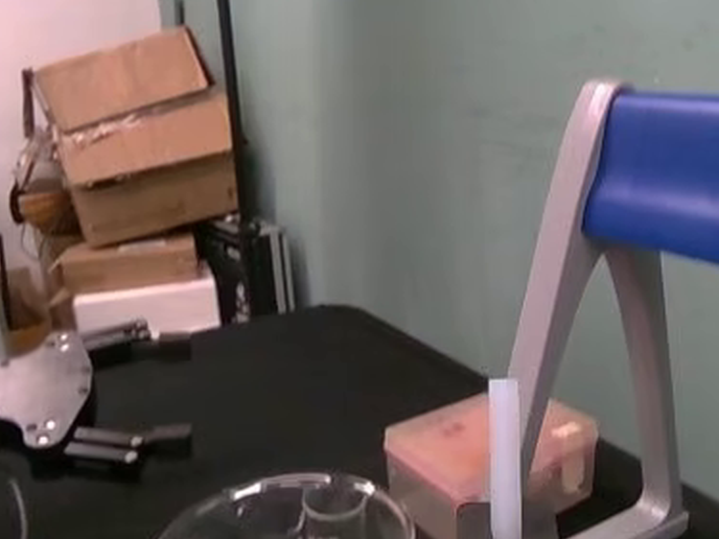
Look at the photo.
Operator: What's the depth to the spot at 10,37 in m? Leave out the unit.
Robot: 2.51
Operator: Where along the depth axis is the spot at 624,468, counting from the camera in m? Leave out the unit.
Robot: 0.52
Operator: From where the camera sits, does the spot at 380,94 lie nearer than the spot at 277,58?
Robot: Yes.
